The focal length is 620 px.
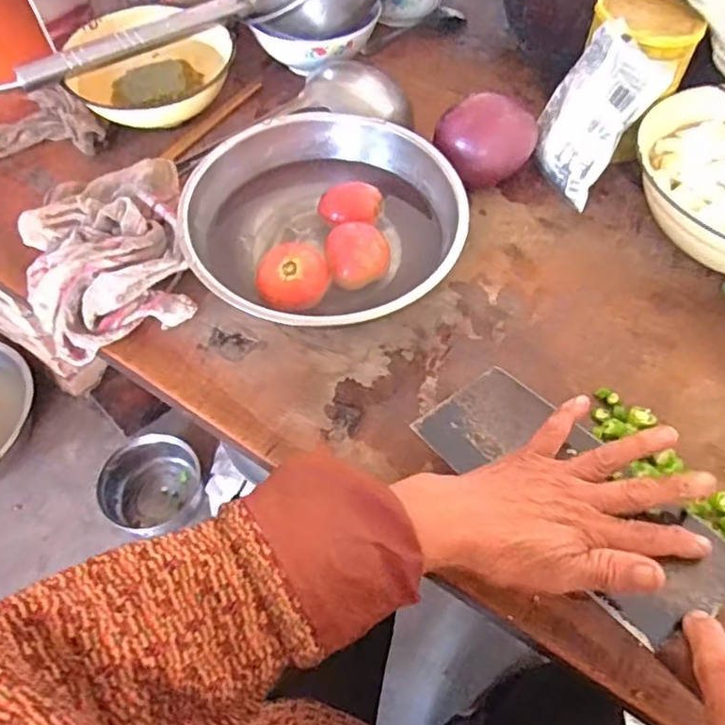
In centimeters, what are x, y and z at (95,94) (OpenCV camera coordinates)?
(-27.9, -28.1, 65.8)

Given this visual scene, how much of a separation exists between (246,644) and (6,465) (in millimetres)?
975

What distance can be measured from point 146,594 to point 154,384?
0.266 m

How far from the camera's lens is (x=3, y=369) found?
1.254 m

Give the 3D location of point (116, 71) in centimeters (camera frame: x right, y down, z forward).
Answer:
(-26.4, -31.3, 67.4)

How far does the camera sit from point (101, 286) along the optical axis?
1.713 feet

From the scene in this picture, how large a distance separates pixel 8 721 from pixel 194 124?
60.7 centimetres

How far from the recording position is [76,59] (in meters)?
0.601

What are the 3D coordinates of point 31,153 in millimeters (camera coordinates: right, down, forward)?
(-350, -222, 666)

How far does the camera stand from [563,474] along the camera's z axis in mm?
376

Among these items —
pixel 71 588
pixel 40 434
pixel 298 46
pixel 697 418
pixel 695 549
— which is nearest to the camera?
pixel 71 588

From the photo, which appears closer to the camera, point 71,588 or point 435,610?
point 71,588

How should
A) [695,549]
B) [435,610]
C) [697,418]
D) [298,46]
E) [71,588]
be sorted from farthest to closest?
[435,610] > [298,46] > [697,418] > [695,549] > [71,588]

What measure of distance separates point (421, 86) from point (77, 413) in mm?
903

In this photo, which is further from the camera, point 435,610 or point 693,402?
point 435,610

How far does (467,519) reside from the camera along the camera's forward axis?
331 millimetres

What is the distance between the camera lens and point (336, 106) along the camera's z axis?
62.5 cm

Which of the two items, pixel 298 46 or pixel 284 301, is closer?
pixel 284 301

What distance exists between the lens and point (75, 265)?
1.698 ft

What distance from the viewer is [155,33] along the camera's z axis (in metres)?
0.624

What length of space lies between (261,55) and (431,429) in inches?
21.28

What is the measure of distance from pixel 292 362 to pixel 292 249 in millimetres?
94

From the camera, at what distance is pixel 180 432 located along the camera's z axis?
3.766 ft
